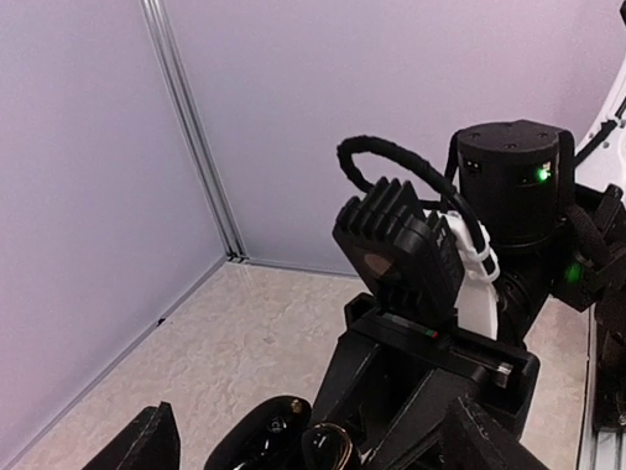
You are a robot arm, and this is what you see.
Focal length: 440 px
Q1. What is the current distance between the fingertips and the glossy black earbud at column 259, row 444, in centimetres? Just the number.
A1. 5.6

